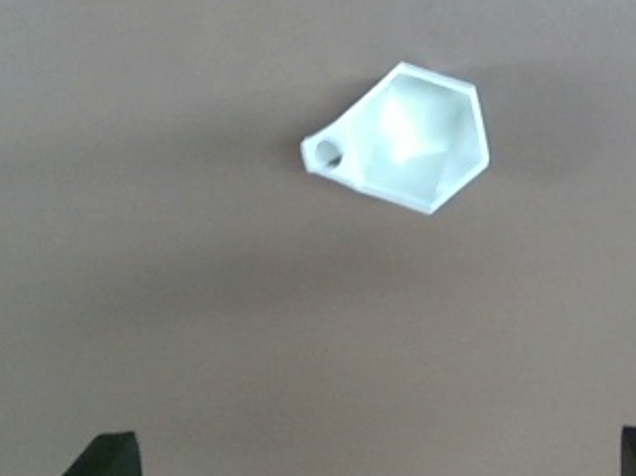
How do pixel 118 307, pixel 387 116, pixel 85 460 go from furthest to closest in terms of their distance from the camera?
pixel 118 307 > pixel 387 116 > pixel 85 460

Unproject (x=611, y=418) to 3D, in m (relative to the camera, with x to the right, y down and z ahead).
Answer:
(0.217, 0.133, 0.591)

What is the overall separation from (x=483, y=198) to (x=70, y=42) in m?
0.306

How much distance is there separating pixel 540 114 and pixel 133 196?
29.3 centimetres

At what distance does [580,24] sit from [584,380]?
25.8 centimetres

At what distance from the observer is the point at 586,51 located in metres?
0.519

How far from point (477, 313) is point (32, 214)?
1.075 ft

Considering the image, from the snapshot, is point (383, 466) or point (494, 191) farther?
point (383, 466)

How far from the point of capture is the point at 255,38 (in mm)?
555

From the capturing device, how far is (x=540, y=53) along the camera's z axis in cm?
52.5

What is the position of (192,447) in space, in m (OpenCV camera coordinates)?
(-0.092, 0.156, 0.652)

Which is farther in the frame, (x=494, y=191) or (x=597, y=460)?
(x=597, y=460)

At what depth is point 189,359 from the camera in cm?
63.2

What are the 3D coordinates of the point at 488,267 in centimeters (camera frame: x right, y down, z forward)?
(12.1, 2.1, 57.3)

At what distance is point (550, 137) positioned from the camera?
0.539 metres

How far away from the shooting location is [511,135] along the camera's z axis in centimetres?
54.4

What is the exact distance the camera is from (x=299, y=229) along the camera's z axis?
0.589 meters

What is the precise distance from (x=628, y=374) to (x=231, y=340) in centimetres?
29.1

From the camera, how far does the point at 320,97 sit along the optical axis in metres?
0.559

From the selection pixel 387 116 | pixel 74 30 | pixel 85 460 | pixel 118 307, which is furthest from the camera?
pixel 118 307

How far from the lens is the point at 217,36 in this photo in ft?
1.834

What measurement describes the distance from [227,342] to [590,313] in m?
0.265
